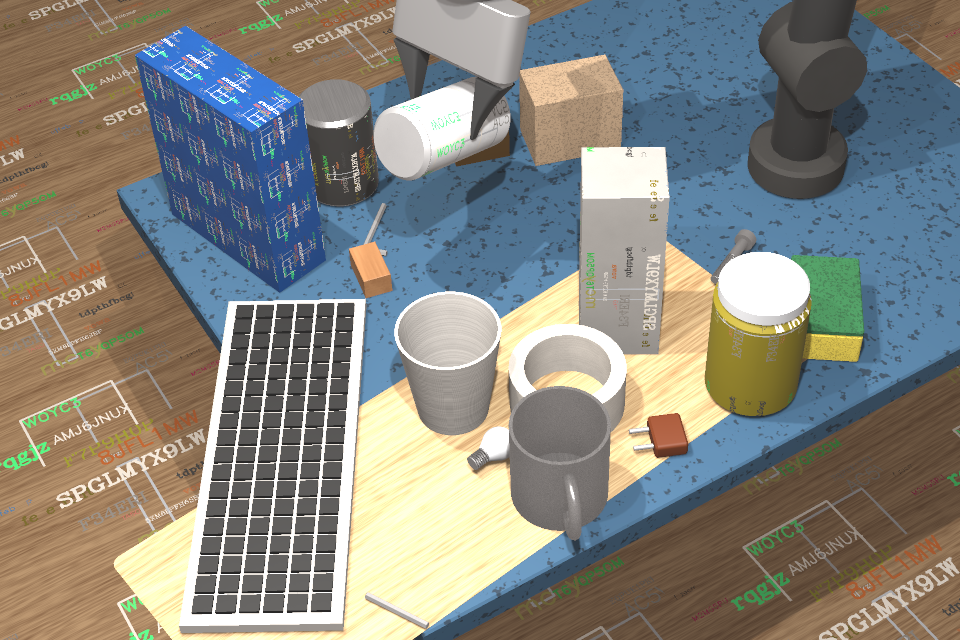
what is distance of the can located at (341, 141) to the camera Approx. 1.55 m.
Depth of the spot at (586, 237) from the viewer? Approx. 1.36 m.
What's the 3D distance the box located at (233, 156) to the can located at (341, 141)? Approx. 0.14 m.
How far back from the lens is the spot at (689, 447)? Approx. 1.39 m.
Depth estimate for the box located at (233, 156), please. Approx. 1.44 m.
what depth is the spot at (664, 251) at Approx. 1.37 m.
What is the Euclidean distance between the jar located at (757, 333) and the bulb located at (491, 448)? Approx. 0.24 m.
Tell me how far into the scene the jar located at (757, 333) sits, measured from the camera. Approx. 1.32 m.
